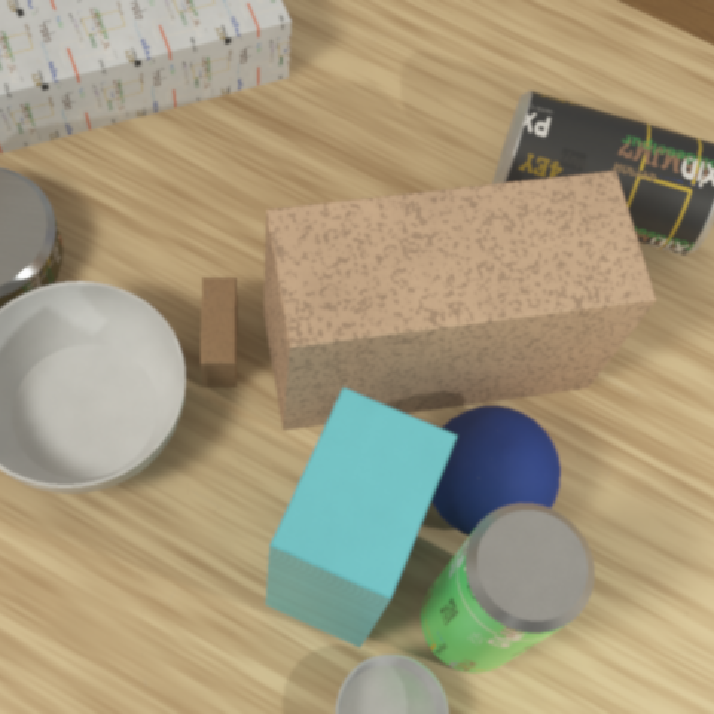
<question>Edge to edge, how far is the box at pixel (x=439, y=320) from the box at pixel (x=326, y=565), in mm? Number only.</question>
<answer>28</answer>
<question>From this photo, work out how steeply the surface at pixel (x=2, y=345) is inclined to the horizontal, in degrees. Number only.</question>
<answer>71</answer>
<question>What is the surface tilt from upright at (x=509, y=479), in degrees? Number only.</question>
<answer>67</answer>
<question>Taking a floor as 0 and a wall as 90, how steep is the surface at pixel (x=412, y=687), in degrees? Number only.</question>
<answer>1</answer>
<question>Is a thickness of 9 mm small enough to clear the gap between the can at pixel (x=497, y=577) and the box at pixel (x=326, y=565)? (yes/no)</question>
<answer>yes</answer>
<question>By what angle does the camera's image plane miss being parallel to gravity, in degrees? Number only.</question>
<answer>66</answer>
